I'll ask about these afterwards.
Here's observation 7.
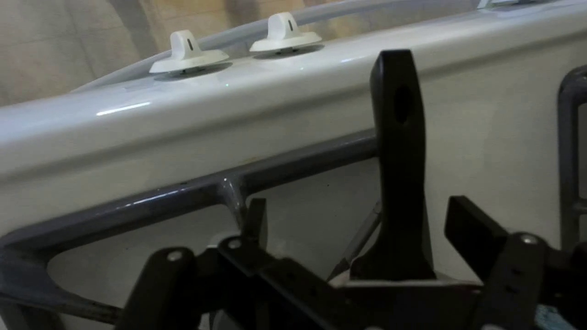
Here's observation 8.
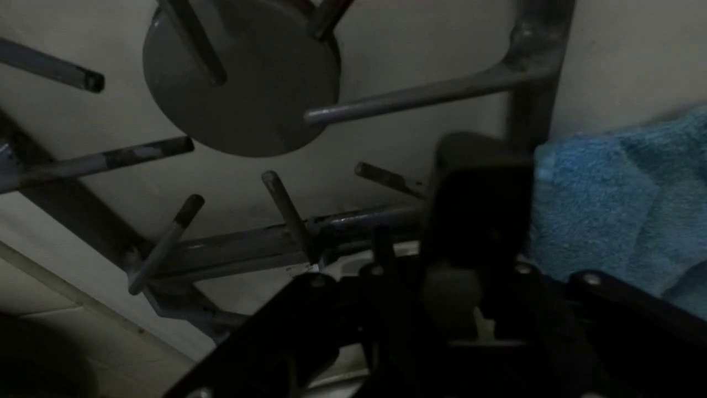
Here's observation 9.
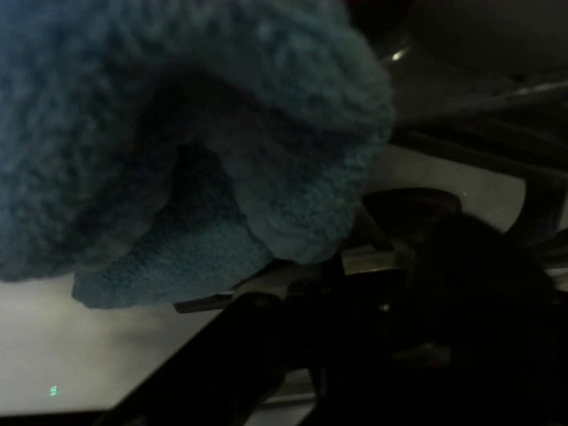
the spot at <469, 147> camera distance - 15 cm
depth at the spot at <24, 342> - 32 cm
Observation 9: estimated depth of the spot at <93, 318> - 32 cm
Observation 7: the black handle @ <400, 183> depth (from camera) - 15 cm
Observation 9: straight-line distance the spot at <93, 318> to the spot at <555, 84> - 32 cm
